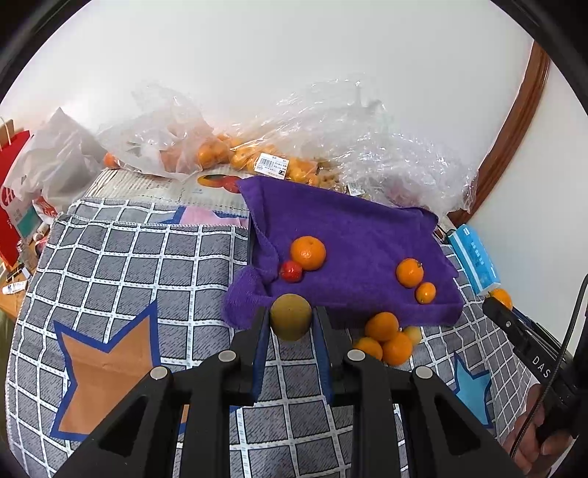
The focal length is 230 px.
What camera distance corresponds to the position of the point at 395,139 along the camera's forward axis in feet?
1.09

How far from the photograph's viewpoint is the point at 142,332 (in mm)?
167

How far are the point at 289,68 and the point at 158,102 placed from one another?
0.26 metres

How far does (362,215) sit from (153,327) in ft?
1.14

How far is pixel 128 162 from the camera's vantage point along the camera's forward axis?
0.844ft

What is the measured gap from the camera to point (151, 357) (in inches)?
6.17

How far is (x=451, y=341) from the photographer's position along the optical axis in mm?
262

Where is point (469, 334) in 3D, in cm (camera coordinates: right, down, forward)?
(29.9, 13.2, 27.1)

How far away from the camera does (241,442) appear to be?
0.13 metres

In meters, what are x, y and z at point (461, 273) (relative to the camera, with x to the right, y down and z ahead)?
(0.356, 0.037, 0.369)

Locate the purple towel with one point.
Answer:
(360, 235)

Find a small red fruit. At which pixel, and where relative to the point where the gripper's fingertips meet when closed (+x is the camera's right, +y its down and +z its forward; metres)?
(291,271), offset (0.002, -0.017, 0.109)

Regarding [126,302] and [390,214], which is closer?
[126,302]

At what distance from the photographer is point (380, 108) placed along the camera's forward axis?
0.38 metres

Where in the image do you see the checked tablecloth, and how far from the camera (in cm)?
(121, 257), 20.7 cm

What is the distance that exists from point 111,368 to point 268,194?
0.951 feet

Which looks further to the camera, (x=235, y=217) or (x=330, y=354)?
(x=235, y=217)

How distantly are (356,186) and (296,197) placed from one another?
0.13 meters

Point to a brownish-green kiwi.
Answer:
(290, 322)

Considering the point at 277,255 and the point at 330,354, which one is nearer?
the point at 330,354

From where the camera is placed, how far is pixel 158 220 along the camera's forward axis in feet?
0.84
